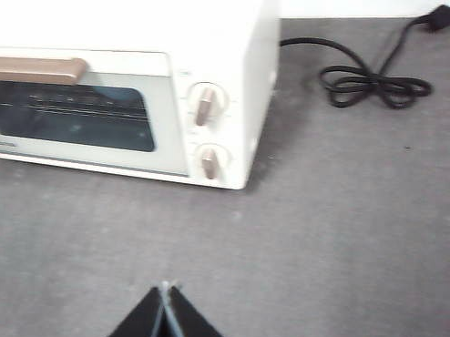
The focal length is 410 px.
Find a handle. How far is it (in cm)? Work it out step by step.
Location: (60, 72)
Opposite edges: (22, 81), (23, 58)
Span in the image = √((23 − 22)² + (81 − 58)²) = 23 px
Actual span ≈ 2.3 cm
Distance from the camera = focal length × actual span ÷ span in the image = 410 × 2.3 ÷ 23 = 41.0 cm
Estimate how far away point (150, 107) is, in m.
0.408
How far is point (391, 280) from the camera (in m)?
0.408
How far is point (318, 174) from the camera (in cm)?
49.9
